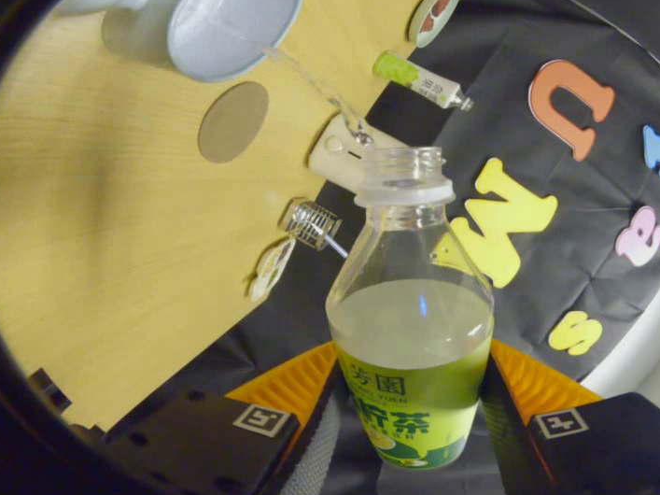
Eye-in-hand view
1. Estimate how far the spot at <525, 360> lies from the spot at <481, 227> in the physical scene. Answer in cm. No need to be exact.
That's roughly 77 cm.
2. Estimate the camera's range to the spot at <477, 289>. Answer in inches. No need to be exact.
I'd estimate 4 in.
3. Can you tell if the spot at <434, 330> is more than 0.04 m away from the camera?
Yes
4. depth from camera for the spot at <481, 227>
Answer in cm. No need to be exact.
Around 77 cm.
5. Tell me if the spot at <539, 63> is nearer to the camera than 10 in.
No
